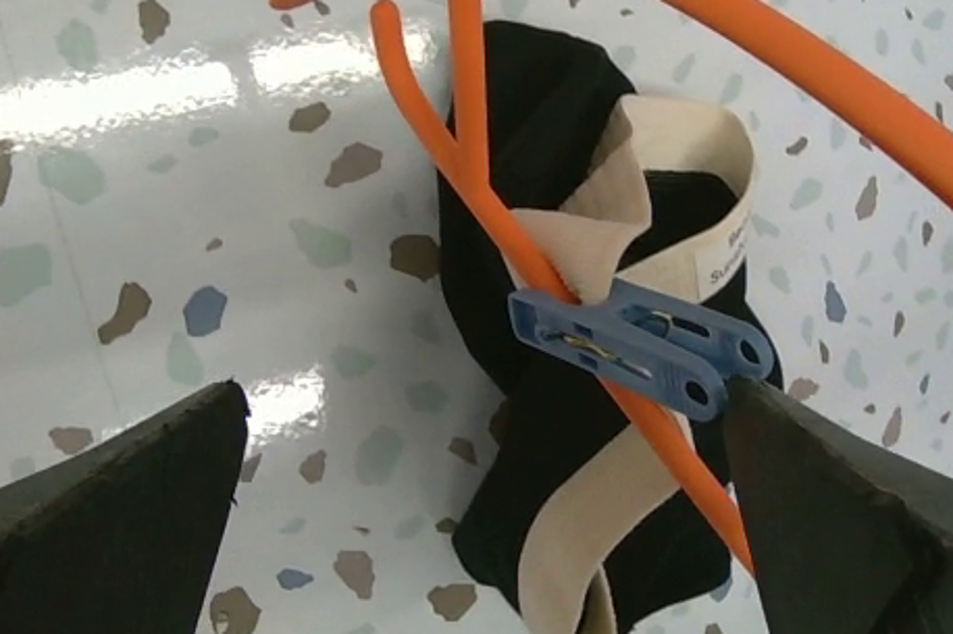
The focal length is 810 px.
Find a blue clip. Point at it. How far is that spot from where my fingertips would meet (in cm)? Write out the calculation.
Where the fingertips would meet: at (486, 394), depth ≈ 14.8 cm
Blue clip: at (668, 348), depth ≈ 15.0 cm
Ahead = object depth - fingertip depth = 15.0 - 14.8 = 0.2 cm
Right of the fingertips ≈ 3.4 cm
Down from the fingertips ≈ -0.8 cm
Straight-line distance = √(ahead² + right² + down²) = √(0.2² + 3.4² + (-0.8)²) = 3.5 cm
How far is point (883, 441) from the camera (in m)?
0.410
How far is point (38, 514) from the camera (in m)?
0.088
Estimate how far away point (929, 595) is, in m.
0.077
